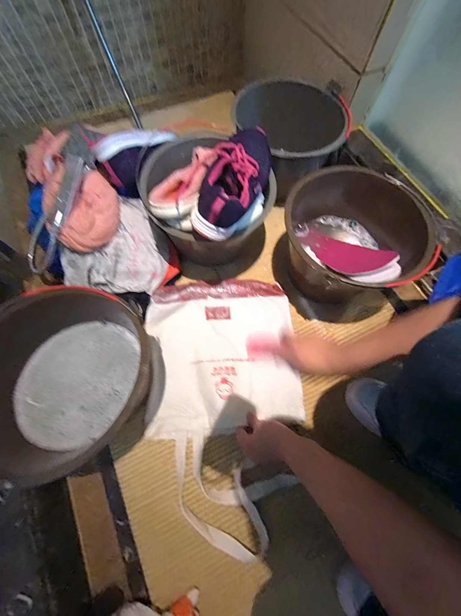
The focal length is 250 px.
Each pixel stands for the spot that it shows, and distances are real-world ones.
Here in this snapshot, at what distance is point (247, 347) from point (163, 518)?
0.345 m

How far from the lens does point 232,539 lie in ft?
1.446

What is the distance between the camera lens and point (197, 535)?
1.440ft

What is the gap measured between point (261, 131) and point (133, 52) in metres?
0.625

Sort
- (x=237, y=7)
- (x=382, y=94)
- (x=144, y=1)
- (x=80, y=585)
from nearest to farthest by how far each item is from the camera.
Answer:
(x=80, y=585) < (x=382, y=94) < (x=144, y=1) < (x=237, y=7)

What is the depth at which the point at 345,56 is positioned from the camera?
57.3 cm

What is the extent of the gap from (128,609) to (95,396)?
33.4 cm

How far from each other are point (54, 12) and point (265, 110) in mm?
590

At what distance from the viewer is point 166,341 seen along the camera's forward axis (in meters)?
0.559

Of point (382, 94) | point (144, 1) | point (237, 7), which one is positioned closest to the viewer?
point (382, 94)

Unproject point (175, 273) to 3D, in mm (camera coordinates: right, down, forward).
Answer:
(-130, -81, 598)

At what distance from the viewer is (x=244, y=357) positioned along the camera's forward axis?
55.2 centimetres

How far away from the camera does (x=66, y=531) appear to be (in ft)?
1.416

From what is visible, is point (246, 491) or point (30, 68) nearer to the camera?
point (246, 491)

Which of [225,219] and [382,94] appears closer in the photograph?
[225,219]

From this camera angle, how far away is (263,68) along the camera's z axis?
91.5cm

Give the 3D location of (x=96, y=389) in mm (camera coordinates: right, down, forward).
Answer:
(-237, 144, 446)

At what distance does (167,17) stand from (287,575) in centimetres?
138.7

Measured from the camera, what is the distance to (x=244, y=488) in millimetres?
454

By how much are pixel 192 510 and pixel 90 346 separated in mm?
351

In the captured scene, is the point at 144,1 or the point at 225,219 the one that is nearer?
the point at 225,219

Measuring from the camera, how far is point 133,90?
0.843 m

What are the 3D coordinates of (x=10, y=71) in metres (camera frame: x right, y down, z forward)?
(-0.610, -0.655, 0.698)
